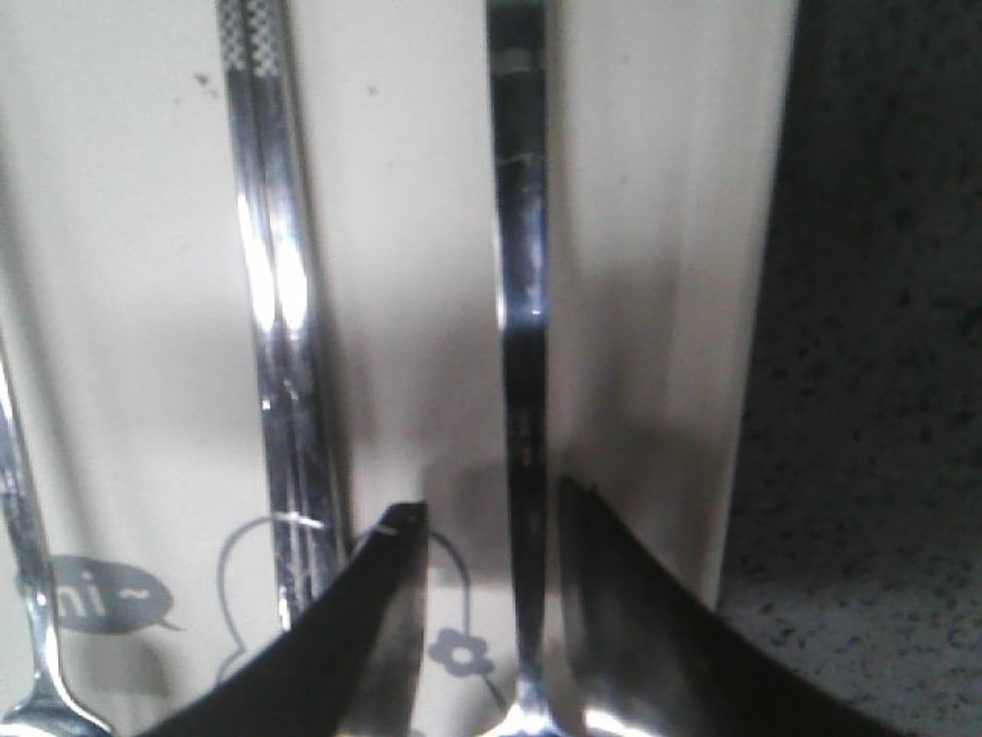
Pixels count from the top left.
Query: how far is the spoon located at (49,713) away from the gripper tips
Use cm.
Result: The spoon located at (49,713) is 9.4 cm away.
